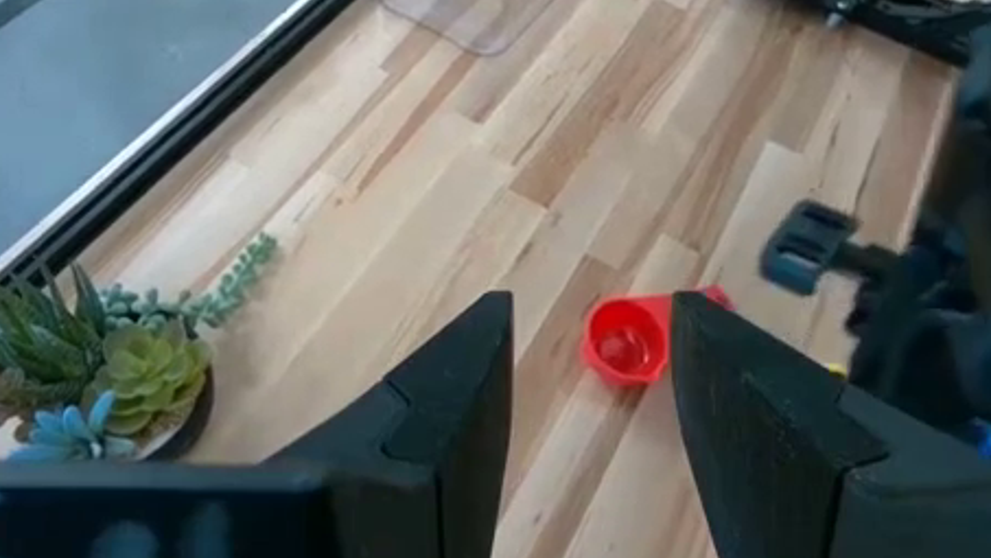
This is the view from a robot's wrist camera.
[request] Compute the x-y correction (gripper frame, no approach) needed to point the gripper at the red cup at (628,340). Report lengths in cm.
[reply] 5.5 centimeters right, then 21.3 centimeters down
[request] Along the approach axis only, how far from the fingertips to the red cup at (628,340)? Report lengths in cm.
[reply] 35.2 centimeters
